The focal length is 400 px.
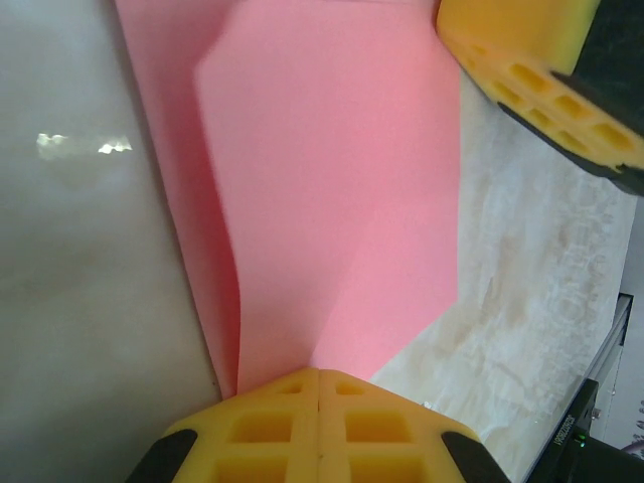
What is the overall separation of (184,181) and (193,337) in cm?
2.8

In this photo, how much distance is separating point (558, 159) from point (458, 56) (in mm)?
125

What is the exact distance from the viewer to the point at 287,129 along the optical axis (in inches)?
3.03

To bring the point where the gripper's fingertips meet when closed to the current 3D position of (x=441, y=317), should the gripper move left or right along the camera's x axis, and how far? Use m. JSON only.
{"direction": "right", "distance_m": 0.044}

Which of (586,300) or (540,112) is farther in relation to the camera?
(586,300)

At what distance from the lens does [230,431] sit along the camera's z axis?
6.6cm

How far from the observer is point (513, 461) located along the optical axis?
253 millimetres

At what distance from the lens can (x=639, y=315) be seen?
55.4 cm

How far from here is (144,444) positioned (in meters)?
0.068

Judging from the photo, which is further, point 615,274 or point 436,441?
point 615,274

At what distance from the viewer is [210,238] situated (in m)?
0.069

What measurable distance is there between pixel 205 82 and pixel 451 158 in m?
0.084

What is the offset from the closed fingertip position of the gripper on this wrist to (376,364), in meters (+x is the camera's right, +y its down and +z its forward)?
(0.017, 0.001, 0.022)

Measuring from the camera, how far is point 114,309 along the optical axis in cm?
6.0

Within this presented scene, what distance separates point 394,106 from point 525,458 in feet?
0.947

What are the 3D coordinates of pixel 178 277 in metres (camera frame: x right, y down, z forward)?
(-0.023, 0.005, 0.067)

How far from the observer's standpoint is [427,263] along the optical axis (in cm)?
12.5

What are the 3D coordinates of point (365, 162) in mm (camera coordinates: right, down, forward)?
(12, -20, 95)

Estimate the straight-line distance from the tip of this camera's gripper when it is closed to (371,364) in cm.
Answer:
2.5

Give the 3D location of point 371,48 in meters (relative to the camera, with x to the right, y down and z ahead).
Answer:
(0.013, -0.044, 0.089)

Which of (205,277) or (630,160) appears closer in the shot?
(205,277)

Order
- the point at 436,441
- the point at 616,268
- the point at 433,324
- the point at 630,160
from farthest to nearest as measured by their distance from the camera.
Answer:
the point at 616,268
the point at 433,324
the point at 630,160
the point at 436,441

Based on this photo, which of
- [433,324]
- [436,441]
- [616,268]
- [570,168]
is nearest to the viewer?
[436,441]

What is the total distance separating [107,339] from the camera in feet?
0.198

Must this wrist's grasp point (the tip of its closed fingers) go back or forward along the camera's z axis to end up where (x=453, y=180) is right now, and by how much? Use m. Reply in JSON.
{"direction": "forward", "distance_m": 0.033}

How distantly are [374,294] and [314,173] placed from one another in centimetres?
4.1

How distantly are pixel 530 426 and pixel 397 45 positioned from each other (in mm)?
276
